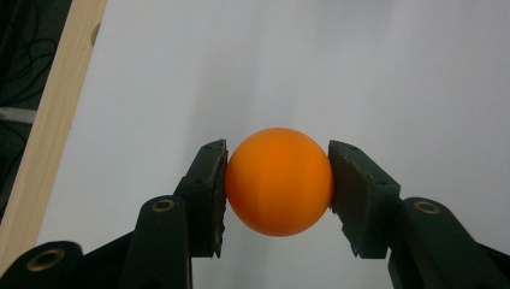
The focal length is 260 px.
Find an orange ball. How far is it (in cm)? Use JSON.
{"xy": [278, 175], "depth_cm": 7.2}
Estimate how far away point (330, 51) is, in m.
0.277
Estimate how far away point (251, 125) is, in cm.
28.2
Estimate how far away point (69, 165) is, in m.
0.331
